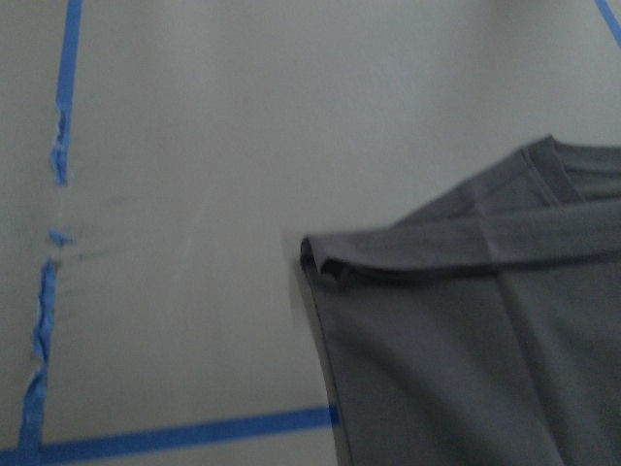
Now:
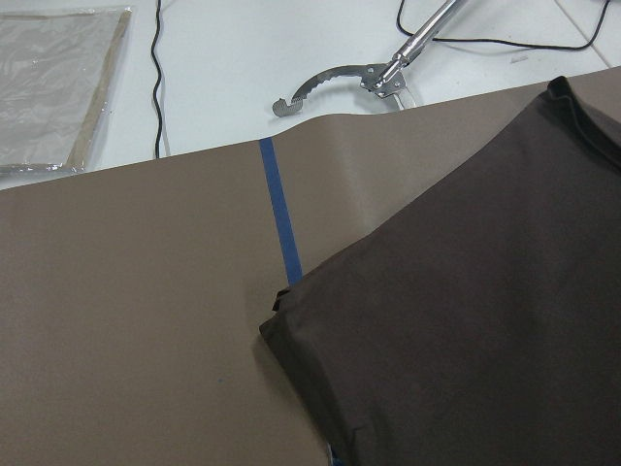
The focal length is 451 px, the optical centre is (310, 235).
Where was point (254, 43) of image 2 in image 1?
out of view
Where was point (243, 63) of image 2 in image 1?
out of view
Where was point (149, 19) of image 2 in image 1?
out of view
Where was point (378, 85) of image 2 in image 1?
out of view
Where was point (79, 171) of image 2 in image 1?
out of view
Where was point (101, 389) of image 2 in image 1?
out of view
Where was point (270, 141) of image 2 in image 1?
out of view
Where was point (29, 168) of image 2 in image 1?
out of view
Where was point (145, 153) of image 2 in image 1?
out of view
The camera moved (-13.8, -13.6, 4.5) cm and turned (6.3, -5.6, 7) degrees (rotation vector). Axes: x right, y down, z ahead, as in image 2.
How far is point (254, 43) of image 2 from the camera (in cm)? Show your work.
Same point in image 1: out of view, so can't triangulate
Depth by eye ≈ 57.1 cm
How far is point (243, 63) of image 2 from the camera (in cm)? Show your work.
Same point in image 1: out of view, so can't triangulate
Depth by eye ≈ 55.4 cm
